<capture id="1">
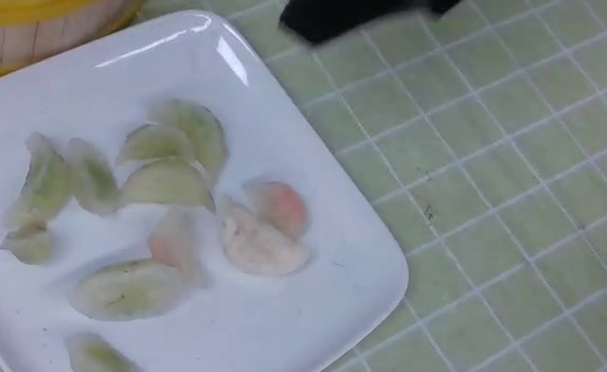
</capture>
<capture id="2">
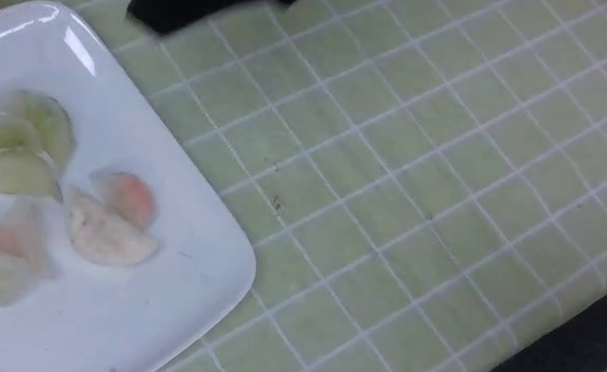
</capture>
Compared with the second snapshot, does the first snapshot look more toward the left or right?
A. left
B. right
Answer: A
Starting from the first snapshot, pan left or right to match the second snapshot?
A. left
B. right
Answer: B
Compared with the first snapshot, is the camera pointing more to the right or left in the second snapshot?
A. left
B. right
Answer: B
